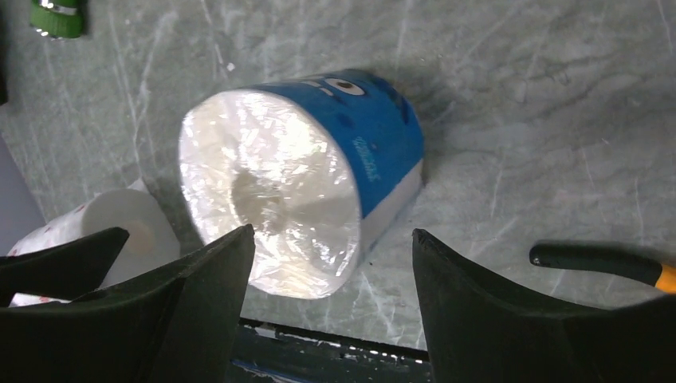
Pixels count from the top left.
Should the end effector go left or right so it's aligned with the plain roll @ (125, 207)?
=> left
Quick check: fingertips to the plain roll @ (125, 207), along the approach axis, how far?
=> about 13.2 cm
